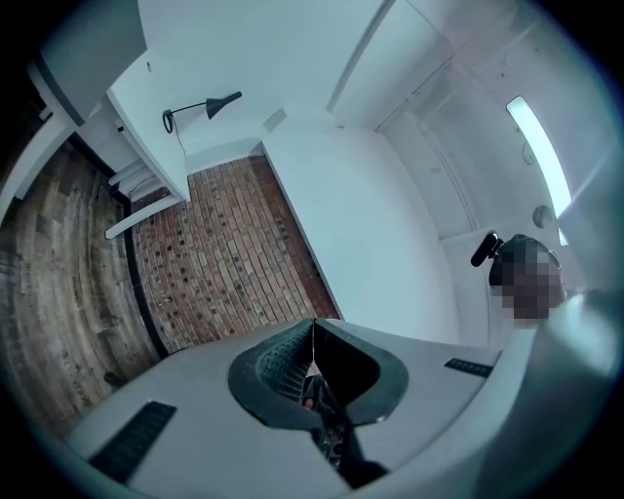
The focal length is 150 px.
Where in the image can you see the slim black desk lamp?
(217, 104)

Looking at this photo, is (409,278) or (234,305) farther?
(409,278)

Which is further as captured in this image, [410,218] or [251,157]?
[410,218]

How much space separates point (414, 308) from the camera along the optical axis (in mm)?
1189

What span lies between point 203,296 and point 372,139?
2264 millimetres

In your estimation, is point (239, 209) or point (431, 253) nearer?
point (239, 209)

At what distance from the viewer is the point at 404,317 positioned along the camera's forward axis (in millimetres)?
1130

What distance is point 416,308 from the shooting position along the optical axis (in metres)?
1.198

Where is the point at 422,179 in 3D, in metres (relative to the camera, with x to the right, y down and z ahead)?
(1.309, -0.798, 1.394)

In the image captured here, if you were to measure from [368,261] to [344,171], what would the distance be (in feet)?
2.654

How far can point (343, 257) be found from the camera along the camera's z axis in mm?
1040

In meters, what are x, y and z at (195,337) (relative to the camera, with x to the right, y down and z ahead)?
(-0.781, 0.610, 0.741)

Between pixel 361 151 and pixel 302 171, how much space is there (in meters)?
0.758

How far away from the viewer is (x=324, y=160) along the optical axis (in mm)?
1150

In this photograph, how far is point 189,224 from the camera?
2.834 feet

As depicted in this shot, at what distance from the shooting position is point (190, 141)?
0.778 metres

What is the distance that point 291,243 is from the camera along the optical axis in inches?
42.44

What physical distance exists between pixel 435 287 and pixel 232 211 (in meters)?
2.138
